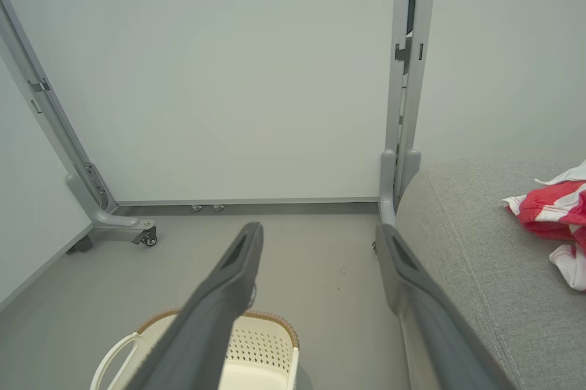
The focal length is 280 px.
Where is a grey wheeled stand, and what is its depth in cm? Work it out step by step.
Position in the image: (106, 221)
Edge pixels: (72, 193), (155, 242)
Apparent size = √((155 - 72)² + (242 - 193)²) = 96 px
True size ≈ 27.9 cm
Depth = focal length × true size / apparent size = 280 × 27.9 / 96 = 81.4 cm
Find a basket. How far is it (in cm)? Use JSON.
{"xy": [258, 374], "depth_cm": 54.5}
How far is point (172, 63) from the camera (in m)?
0.727
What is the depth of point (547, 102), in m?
0.684
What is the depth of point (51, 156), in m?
0.764
